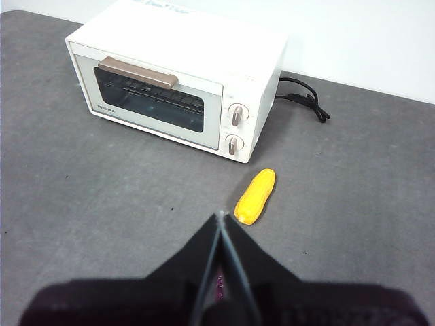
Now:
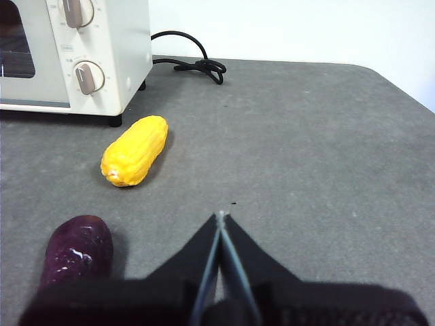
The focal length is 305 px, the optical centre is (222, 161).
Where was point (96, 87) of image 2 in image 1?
[238, 150]
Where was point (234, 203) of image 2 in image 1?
[305, 252]
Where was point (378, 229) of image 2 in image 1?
hidden
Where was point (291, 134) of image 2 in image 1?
[362, 197]
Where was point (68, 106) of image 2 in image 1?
[217, 150]
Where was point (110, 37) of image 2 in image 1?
[254, 128]
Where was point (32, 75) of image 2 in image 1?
[201, 131]
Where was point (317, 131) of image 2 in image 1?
[384, 198]
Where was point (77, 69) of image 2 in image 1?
[230, 143]
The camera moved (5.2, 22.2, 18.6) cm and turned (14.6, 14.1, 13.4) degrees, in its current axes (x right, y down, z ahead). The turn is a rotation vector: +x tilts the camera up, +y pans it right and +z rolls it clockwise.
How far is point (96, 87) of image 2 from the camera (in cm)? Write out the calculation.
Match in image 1: (238, 150)
Lens distortion: small
With the camera's turn undone = (238, 150) rotated by (-14.6, -14.1, -13.4) degrees = (168, 234)
Disparity in y = 234 - 87 = 147 px
Pixels from centre = 234 - 161 = 73 px
Depth = (focal length * move down - pixels from centre * move ahead) / disparity = (305 * 22.2 - 73 * 18.6) / 147 = (6771 - 1357.8) / 147 = 5413.2 / 147 = 36.8 cm
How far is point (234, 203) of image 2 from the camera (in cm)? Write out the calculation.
Match in image 1: (305, 252)
Lens distortion: small
With the camera's turn undone = (305, 252) rotated by (-14.6, -14.1, -13.4) degrees = (262, 323)
Disparity in y = 323 - 203 = 120 px
Pixels from centre = 323 - 161 = 162 px
Depth = (focal length * move down - pixels from centre * move ahead) / disparity = (305 * 22.2 - 162 * 18.6) / 120 = (6771 - 3013.2) / 120 = 3757.8 / 120 = 31.3 cm
